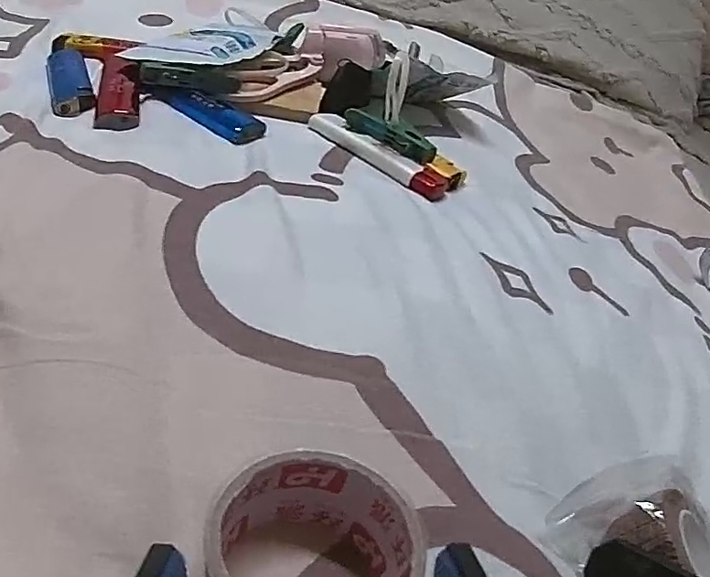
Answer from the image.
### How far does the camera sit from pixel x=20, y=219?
Its depth is about 17.3 cm.

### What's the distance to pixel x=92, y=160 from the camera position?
That's 21.3 cm.

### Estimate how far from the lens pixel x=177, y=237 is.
Estimated at 18.7 cm.

